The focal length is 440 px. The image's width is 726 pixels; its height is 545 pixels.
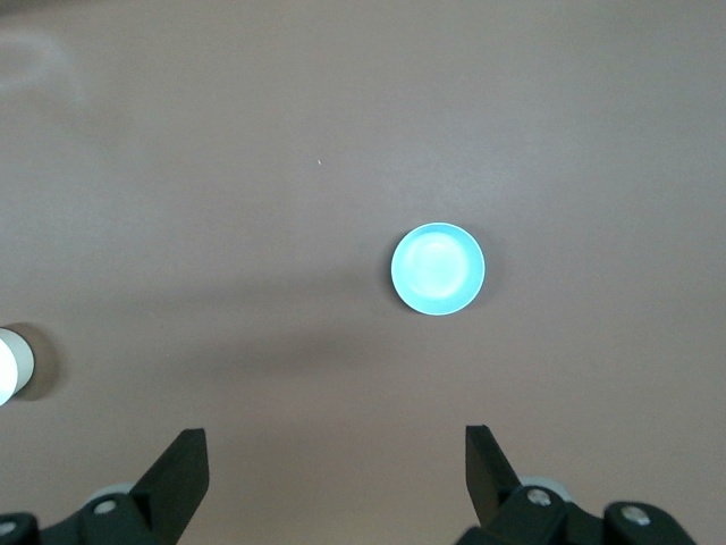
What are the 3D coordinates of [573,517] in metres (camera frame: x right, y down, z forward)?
(0.048, 0.057, 0.101)

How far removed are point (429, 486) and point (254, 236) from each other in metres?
0.44

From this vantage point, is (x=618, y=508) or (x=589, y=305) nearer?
(x=618, y=508)

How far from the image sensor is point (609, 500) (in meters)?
0.63

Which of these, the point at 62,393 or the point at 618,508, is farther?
the point at 62,393

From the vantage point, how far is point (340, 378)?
0.63 m

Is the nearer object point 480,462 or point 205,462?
point 480,462

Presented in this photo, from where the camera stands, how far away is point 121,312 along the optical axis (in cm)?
63.7

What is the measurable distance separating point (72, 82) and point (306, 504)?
691 mm

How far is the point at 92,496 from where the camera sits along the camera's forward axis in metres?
0.67

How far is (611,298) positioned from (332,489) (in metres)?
0.49

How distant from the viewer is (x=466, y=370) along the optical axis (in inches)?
24.47

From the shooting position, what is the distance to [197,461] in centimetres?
14.2

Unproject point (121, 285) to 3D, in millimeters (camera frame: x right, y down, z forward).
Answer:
(-353, 16, 632)

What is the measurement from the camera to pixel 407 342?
621 mm

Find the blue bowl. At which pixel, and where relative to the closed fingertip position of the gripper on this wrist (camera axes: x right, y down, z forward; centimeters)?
[439,267], offset (11.0, -6.9, 43.1)

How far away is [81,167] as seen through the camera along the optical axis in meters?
0.61

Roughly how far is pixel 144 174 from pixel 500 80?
19.77 inches
